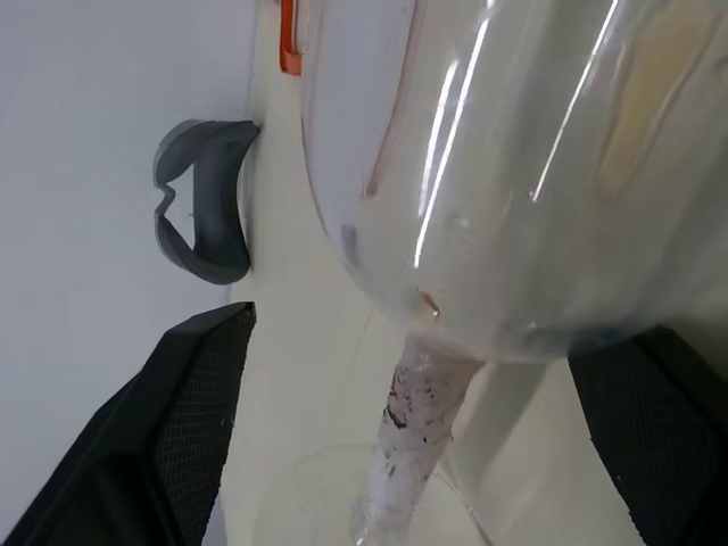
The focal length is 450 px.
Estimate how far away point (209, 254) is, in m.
0.435
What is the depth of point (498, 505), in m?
0.125
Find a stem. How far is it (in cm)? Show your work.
Position in the image: (416, 420)
Edge pixels: (378, 436), (437, 460)
Apparent size = √((437 − 378)² + (460 − 436)²) = 64 px
Real size ≈ 1.5 cm
Depth = focal length × real size / apparent size = 450 × 1.5 / 64 = 10.5 cm
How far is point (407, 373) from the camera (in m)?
0.094
